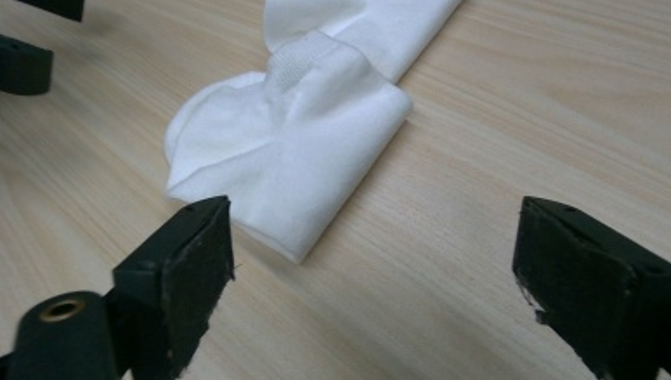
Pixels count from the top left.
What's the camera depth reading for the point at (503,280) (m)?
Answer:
about 0.127m
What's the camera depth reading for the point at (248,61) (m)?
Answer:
about 0.201m
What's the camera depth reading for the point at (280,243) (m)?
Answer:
about 0.133m
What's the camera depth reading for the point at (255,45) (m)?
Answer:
about 0.207m
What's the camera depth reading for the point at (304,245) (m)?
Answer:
about 0.134m
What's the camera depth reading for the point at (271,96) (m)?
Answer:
about 0.155m
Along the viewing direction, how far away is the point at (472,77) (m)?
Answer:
about 0.174m
